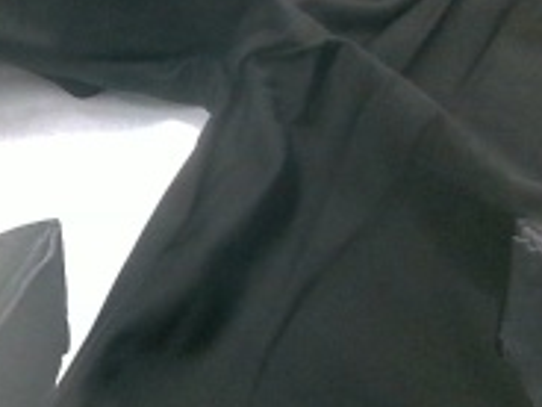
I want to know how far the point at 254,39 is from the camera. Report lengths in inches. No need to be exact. About 8 in
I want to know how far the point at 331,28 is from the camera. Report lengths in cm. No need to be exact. About 22 cm
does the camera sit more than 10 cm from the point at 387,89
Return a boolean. True
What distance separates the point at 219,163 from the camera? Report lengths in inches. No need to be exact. About 7 in
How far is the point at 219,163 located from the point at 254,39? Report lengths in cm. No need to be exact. About 5 cm
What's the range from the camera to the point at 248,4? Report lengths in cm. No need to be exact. About 20 cm
